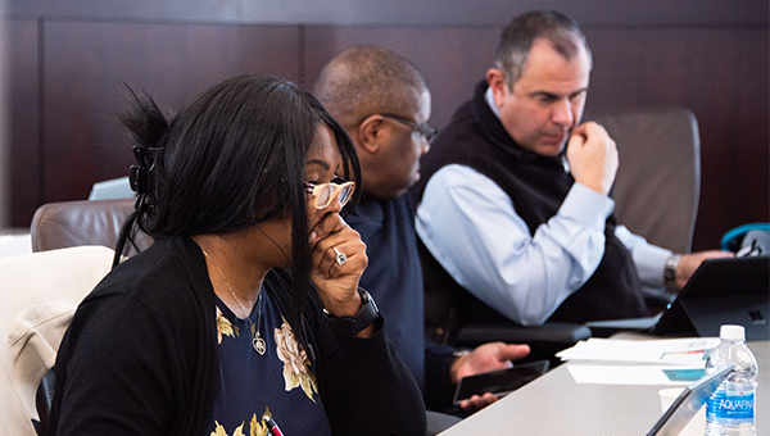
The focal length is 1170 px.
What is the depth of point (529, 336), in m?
1.926
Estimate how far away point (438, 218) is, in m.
2.152
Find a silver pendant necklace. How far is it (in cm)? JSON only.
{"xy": [254, 331], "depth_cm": 137.5}
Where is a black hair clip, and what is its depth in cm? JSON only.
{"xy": [143, 169], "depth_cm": 136.7}
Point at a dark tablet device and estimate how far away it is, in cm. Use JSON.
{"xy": [499, 380], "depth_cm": 175.5}
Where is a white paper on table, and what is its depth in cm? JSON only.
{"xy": [643, 350], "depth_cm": 168.2}
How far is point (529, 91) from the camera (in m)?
2.189
